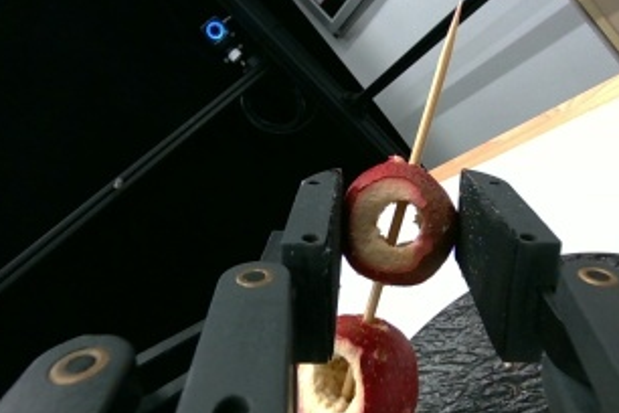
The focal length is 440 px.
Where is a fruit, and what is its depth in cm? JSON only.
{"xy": [395, 181], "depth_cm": 11.2}
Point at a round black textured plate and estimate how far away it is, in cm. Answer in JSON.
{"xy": [480, 393], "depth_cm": 21.7}
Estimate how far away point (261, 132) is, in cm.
159.7
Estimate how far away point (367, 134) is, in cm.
170.3
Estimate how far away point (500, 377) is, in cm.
21.4
